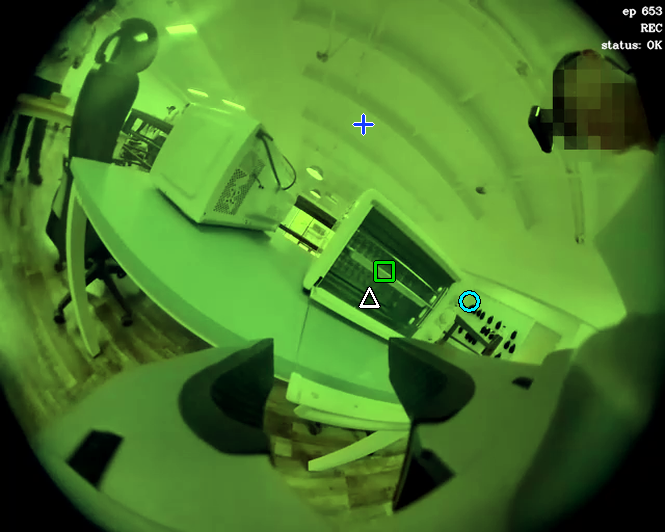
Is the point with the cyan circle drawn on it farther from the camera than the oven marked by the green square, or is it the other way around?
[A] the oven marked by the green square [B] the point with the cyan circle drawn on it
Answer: B
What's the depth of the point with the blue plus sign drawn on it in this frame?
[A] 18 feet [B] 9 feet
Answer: B
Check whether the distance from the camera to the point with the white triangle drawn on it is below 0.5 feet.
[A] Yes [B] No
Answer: B
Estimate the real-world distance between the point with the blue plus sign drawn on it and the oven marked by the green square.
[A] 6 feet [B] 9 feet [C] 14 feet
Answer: C
